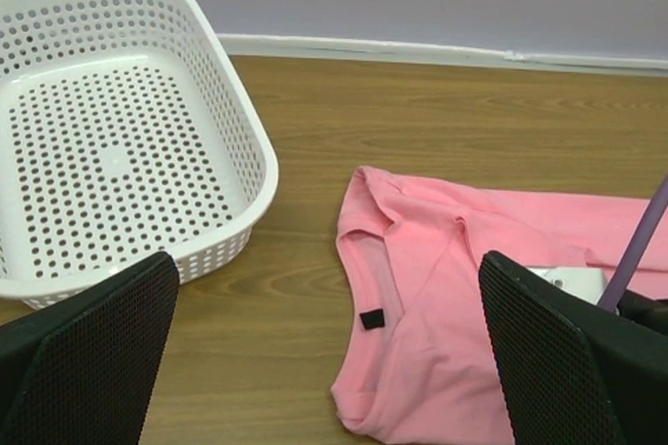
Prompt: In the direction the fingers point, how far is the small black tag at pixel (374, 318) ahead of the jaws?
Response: 0.124 m

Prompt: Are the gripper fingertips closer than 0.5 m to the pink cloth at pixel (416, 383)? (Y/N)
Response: Y

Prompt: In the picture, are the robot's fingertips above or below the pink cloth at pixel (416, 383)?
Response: above

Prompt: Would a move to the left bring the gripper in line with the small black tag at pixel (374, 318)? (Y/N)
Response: N

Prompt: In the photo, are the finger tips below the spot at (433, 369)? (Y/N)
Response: N

